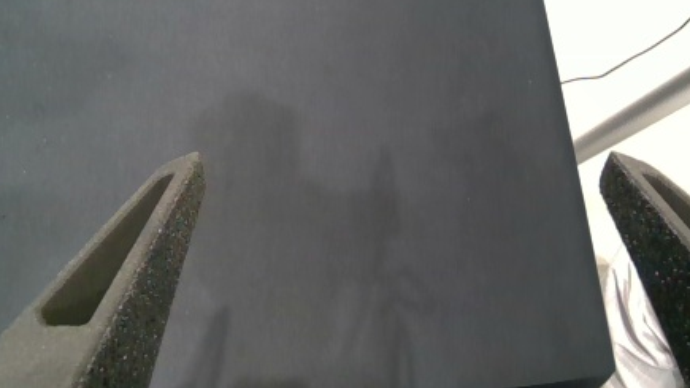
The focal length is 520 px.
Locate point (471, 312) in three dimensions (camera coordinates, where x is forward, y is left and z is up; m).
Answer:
(0.320, -0.079, -0.074)

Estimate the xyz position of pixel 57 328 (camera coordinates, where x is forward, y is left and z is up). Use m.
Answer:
(0.076, 0.042, -0.020)

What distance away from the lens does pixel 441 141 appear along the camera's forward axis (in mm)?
350

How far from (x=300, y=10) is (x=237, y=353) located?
229 mm

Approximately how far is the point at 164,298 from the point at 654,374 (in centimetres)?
109.4

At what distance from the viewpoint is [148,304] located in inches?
3.62

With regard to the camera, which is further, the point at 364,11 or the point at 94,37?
the point at 364,11

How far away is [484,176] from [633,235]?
24.2cm

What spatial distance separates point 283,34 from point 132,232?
275 mm

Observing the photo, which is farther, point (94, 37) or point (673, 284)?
point (94, 37)

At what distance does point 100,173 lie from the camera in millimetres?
295

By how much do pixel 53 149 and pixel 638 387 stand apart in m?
1.07

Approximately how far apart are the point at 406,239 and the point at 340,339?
0.07 metres

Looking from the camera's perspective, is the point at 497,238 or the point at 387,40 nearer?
the point at 497,238

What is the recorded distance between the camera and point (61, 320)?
8.1cm

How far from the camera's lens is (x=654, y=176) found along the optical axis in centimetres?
11.0

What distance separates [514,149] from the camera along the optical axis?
361 mm

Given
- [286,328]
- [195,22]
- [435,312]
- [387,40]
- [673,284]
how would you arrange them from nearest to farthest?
[673,284] → [286,328] → [435,312] → [195,22] → [387,40]

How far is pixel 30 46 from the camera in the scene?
307 millimetres

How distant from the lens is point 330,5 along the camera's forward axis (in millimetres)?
362

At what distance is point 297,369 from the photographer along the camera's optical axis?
288 millimetres

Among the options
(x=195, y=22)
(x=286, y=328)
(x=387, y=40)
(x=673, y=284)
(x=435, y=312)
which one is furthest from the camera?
(x=387, y=40)

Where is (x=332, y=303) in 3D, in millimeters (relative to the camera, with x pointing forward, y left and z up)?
(303, 7, -64)
